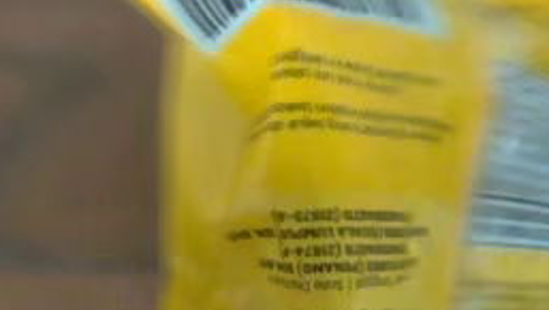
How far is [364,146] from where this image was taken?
0.16 meters

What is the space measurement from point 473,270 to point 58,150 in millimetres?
102

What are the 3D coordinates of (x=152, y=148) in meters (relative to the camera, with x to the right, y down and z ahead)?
(-0.028, -0.001, 0.169)

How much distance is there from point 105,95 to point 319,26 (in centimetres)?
5.3

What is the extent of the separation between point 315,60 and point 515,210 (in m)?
0.06

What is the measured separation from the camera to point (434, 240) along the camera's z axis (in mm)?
158

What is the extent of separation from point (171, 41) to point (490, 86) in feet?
0.26

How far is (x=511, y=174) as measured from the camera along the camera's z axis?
16.5 cm

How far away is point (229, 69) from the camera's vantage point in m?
0.17

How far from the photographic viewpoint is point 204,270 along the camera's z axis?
15.9 centimetres

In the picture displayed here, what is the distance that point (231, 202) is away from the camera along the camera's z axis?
0.16m

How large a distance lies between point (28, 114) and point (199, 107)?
0.04 metres

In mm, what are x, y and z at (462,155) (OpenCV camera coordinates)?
(45, 0, 165)

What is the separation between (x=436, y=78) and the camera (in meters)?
0.17

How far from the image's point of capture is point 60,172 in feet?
0.55

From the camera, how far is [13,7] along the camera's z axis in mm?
176

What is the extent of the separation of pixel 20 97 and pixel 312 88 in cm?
7.0

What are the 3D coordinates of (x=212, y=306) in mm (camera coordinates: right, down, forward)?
(-14, 35, 156)
